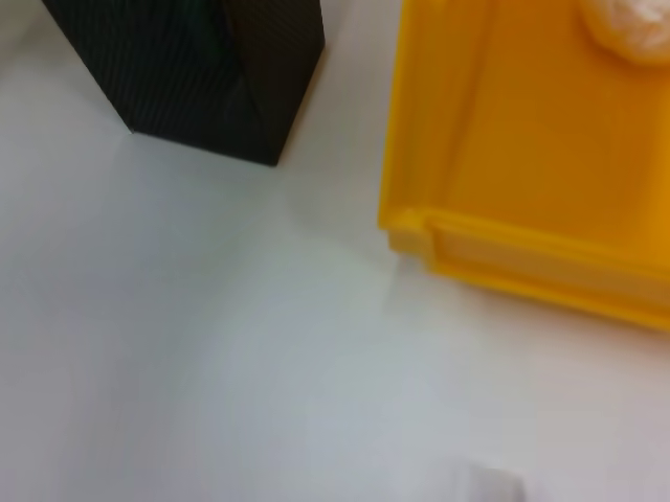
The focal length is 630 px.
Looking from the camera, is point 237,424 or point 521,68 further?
point 521,68

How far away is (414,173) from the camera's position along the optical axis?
0.20m

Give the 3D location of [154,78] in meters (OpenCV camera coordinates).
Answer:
(-0.071, -0.066, 0.242)

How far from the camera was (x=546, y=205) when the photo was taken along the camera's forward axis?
0.837ft

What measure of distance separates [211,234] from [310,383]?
76 millimetres

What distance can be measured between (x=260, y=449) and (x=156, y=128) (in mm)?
143

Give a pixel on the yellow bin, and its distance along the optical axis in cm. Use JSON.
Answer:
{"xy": [535, 158], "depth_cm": 26.4}

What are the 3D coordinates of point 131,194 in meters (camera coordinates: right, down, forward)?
(-0.091, -0.025, 0.276)

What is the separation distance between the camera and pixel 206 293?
0.26 m

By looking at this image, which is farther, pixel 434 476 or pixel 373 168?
pixel 373 168

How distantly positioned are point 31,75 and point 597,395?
0.29m

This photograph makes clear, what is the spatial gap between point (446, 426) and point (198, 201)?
0.451 ft

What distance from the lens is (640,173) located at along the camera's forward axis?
0.26 metres

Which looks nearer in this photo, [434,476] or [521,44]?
[434,476]

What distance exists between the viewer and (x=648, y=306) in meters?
0.20

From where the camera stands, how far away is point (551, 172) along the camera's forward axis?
26.1 centimetres

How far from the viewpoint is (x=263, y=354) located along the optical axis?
243 millimetres

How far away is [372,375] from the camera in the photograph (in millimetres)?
236
